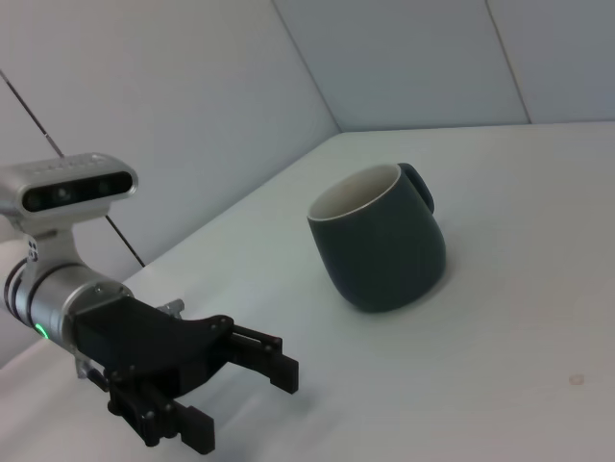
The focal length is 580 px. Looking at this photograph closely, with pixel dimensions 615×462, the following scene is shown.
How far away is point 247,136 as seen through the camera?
34.76 inches

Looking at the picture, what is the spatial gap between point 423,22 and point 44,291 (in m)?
0.467

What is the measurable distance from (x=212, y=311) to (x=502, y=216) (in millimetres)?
296

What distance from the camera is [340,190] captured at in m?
0.485

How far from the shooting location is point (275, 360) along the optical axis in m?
0.355

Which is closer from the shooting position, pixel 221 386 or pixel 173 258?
pixel 221 386

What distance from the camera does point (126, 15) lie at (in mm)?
775

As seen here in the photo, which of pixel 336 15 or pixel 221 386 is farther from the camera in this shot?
pixel 336 15

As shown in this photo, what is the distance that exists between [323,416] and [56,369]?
41.3cm

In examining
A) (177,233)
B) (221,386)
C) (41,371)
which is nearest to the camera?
(221,386)

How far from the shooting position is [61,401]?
0.581 metres

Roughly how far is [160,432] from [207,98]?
61.9cm

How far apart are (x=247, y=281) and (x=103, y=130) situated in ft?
1.090

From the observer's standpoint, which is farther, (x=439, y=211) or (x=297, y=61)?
(x=297, y=61)

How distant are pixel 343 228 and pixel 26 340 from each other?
0.554 metres

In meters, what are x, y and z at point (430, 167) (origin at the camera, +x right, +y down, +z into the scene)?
(0.128, -0.071, 0.640)

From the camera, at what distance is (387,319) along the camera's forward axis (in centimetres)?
43.4

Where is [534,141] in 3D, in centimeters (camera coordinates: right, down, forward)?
(21.5, -8.9, 57.1)

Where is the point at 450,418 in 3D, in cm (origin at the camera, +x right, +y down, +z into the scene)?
(7.6, 10.3, 32.5)

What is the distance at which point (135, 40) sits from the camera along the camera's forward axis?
786 mm

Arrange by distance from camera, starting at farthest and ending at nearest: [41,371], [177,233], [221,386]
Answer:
[177,233], [41,371], [221,386]

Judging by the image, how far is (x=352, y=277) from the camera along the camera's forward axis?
0.438 meters

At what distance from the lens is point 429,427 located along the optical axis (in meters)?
0.327
